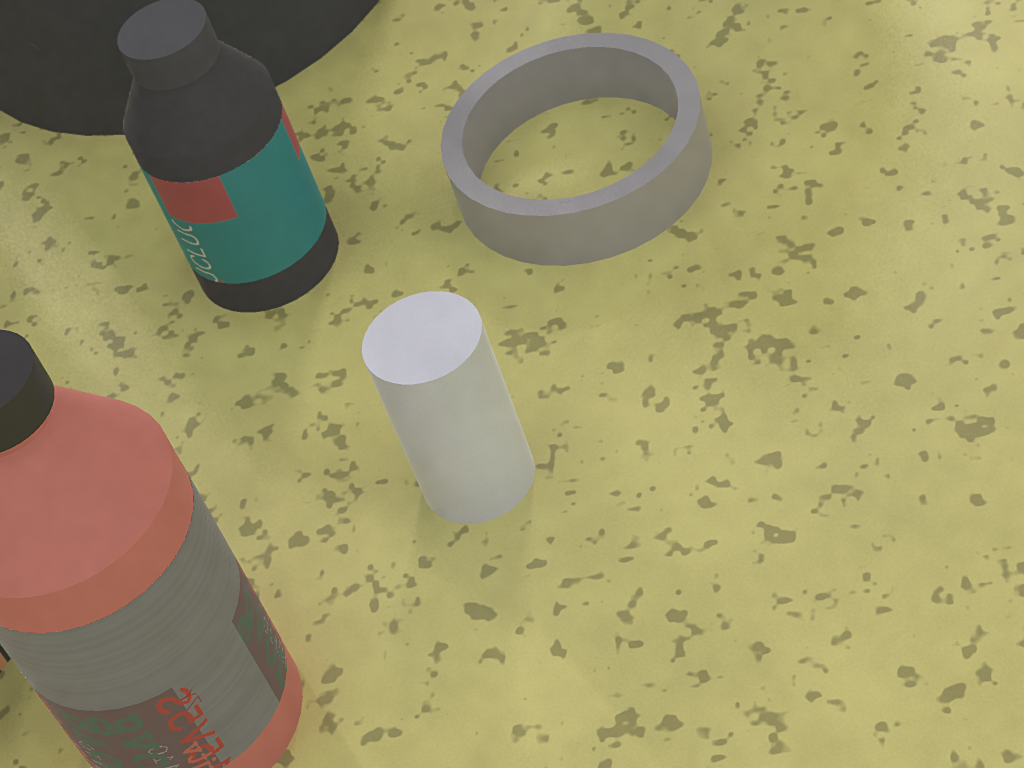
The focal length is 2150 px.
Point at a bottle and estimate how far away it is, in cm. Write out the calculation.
Position in the image: (223, 161)
Edges: (151, 187), (288, 119)
Span in pixels = √((288 - 151)² + (187 - 119)²) = 153 px
Actual span ≈ 5.1 cm
Depth = focal length × actual span / span in pixels = 2150 × 5.1 / 153 = 71.7 cm
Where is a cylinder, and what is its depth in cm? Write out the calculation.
Position in the image: (449, 406)
Edges: (406, 298), (494, 518)
Span in pixels = √((494 - 406)² + (518 - 298)²) = 237 px
Actual span ≈ 7.5 cm
Depth = focal length × actual span / span in pixels = 2150 × 7.5 / 237 = 68.0 cm
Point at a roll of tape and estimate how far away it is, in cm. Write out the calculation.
Position in the image: (603, 210)
Edges: (450, 181), (704, 117)
Span in pixels = √((704 - 450)² + (181 - 117)²) = 262 px
Actual span ≈ 8.8 cm
Depth = focal length × actual span / span in pixels = 2150 × 8.8 / 262 = 72.2 cm
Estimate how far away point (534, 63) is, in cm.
76.2
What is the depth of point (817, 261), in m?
0.697
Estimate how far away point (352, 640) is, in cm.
64.2
